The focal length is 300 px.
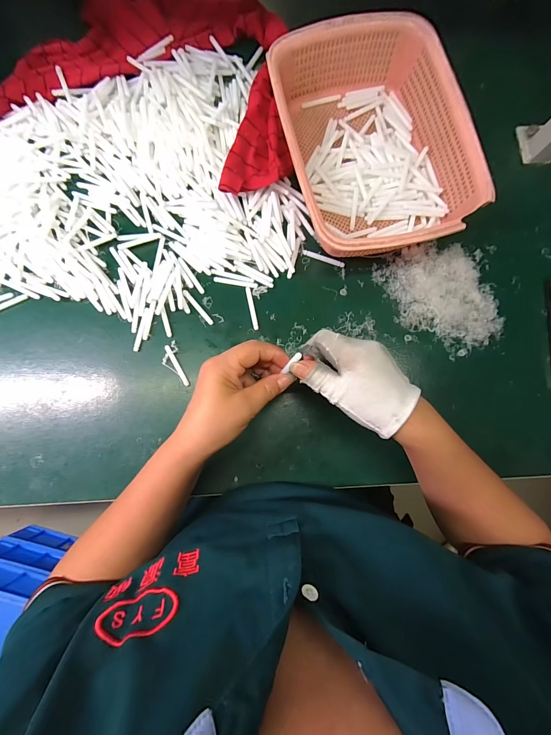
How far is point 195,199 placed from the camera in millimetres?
410

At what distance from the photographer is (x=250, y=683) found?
13.1cm

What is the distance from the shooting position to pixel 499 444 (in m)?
0.387

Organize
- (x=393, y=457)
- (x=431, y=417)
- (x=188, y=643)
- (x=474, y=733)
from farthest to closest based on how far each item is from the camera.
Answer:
(x=393, y=457) → (x=431, y=417) → (x=188, y=643) → (x=474, y=733)

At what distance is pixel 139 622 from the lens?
0.605 ft

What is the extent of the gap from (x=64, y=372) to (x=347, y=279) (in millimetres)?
390

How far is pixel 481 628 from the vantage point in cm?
18.3

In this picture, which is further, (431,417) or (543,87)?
(543,87)

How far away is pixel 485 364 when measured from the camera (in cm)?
39.9

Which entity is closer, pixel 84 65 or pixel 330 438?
pixel 330 438

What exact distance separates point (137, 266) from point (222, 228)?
0.125 meters

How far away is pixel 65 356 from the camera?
38.9 cm

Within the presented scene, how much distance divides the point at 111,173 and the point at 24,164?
0.115m

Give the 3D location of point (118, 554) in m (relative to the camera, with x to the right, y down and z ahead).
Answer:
(-0.144, 0.172, 0.275)

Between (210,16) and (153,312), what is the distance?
17.04 inches

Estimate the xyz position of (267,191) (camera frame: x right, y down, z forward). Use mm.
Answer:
(-11, -241, 411)

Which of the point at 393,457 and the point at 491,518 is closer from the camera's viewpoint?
the point at 491,518

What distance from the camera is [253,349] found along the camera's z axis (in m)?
0.281

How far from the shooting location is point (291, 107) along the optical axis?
16.86 inches

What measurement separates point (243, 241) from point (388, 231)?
197 mm

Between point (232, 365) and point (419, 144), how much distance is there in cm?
42.0

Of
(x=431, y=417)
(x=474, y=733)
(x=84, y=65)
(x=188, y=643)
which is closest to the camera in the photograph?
(x=474, y=733)

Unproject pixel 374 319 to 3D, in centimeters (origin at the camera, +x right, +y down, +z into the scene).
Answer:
(13.3, -6.4, 40.1)
